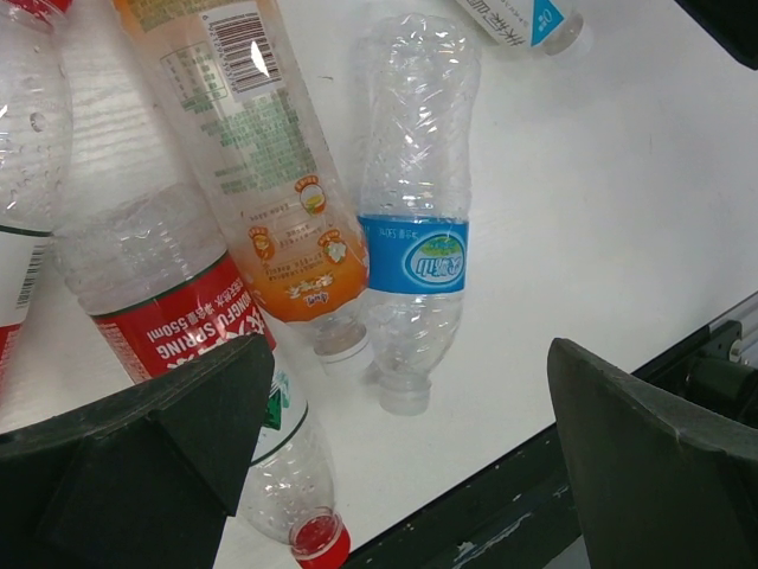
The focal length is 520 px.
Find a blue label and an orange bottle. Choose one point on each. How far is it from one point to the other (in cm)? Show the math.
Blue label: pixel (415, 245), depth ≈ 27.5 cm
Orange bottle: pixel (212, 48), depth ≈ 20.2 cm
Offset in the image plane ≈ 10.7 cm
Depth offset = 27.5 - 20.2 = 7.3 cm
Straight-line distance = √(offset in the image plane² + depth offset²) = √(10.7² + 7.3²) = 13.0 cm
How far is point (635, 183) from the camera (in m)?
0.457
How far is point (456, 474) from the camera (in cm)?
40.6
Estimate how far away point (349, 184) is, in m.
0.308
